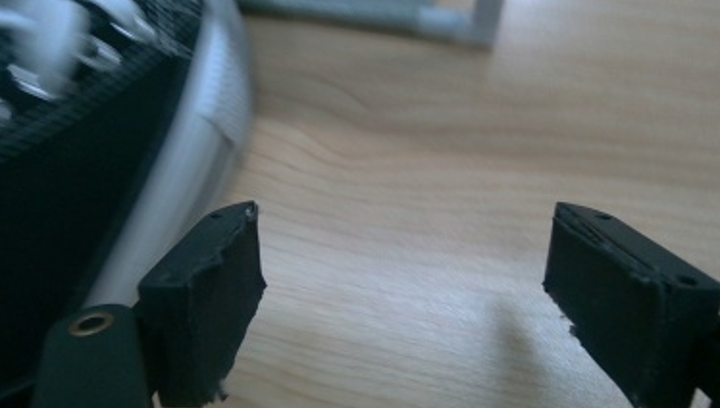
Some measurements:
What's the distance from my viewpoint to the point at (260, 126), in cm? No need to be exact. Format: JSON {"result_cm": 16}
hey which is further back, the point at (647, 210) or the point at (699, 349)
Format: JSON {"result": "point at (647, 210)"}
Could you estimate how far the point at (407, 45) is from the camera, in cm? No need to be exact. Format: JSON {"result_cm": 18}
